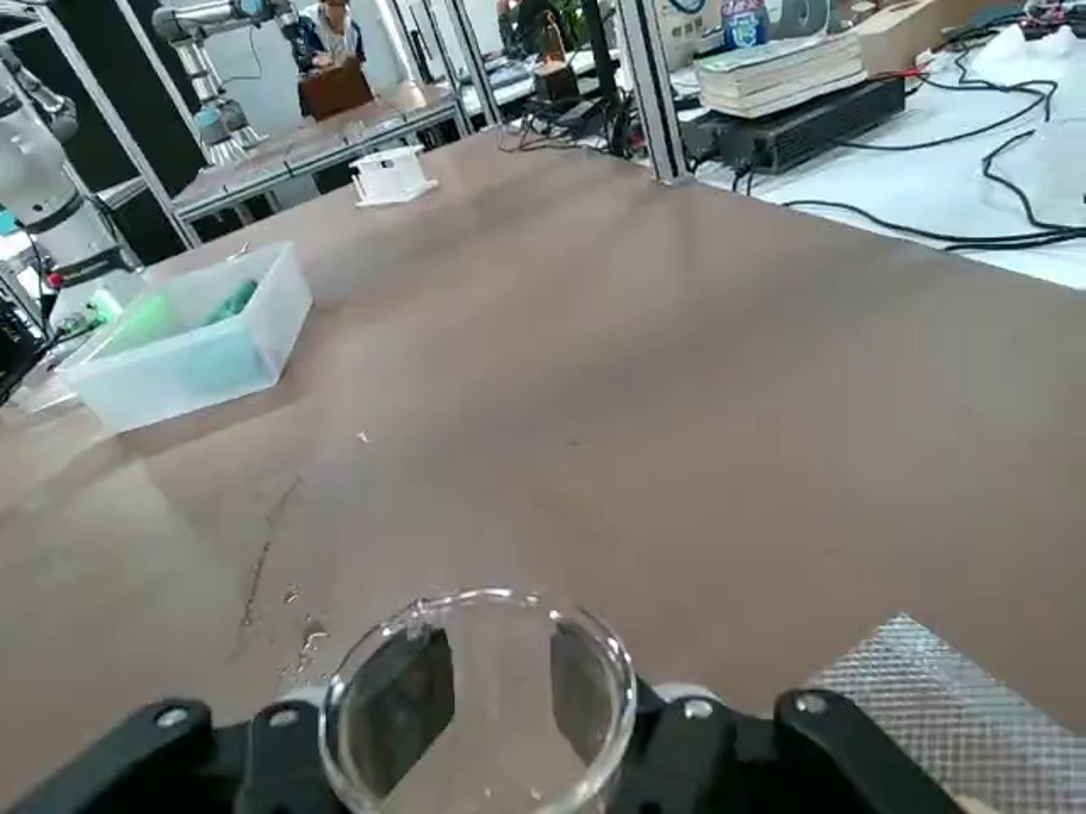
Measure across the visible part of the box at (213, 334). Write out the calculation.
Real span ≈ 34.1 cm
Endpoints: (69, 384), (310, 301)
Span in pixels = √((310 - 69)² + (384 - 301)²) = 255 px
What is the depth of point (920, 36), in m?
1.087
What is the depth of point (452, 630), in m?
0.166
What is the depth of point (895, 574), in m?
0.341
